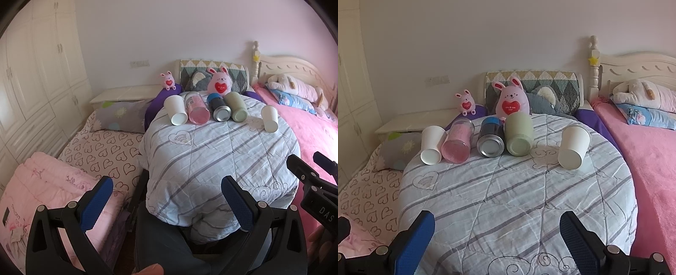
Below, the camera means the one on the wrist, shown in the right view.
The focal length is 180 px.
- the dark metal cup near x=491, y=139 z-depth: 0.396 meters
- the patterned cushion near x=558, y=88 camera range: 1.148 meters
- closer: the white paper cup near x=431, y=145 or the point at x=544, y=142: the white paper cup near x=431, y=145
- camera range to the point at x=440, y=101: 1.577 meters
